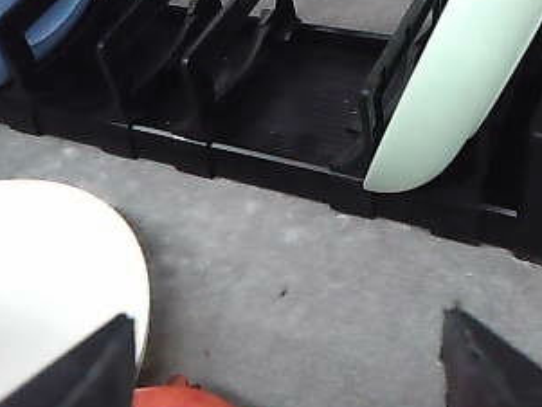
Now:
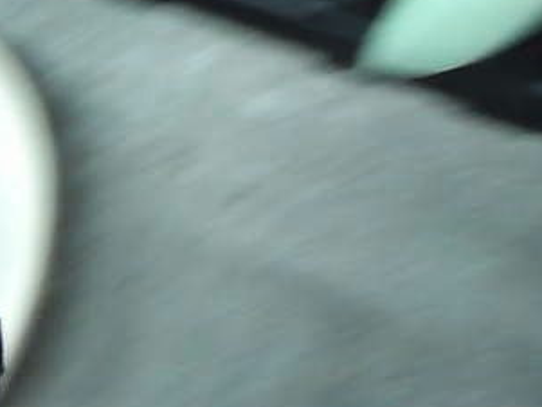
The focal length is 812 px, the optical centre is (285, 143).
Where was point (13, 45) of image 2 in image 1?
[113, 206]
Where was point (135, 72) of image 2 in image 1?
[203, 219]
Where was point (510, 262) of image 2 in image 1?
hidden
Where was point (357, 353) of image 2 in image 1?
[370, 389]
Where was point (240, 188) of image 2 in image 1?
[281, 289]
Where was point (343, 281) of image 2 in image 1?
[357, 344]
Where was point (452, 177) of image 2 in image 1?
[428, 273]
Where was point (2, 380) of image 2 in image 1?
on the gripper
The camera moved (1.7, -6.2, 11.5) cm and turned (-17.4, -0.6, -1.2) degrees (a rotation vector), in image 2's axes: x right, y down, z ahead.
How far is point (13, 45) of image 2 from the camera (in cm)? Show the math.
Same point in image 1: (113, 206)
Lens distortion: small
With the camera's turn undone = (113, 206) rotated by (17.4, 0.6, 1.2) degrees = (119, -47)
Disparity in x = 119 − 13 = 106 px
Pixels from centre = 119 − 285 = -166 px
Depth = (focal length × move right − pixels from centre × move ahead) ÷ disparity = (812 × 1.7 − (-166) × 11.5) ÷ 106 = (1380.4 − (-1909)) ÷ 106 = 3289.4 ÷ 106 = 31.0 cm
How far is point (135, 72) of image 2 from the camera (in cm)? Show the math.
Same point in image 1: (203, 219)
Lens distortion: small
With the camera's turn undone = (203, 219) rotated by (17.4, 0.6, 1.2) degrees = (211, -32)
Disparity in y = -32 − 72 = -104 px
Pixels from centre = -32 − 143 = -175 px
Depth = (focal length × move down − pixels from centre × move ahead) ÷ disparity = (812 × (-6.2) − (-175) × 11.5) ÷ (-104) = (-5034.4 − (-2012.5)) ÷ (-104) = -3021.9 ÷ (-104) = 29.1 cm
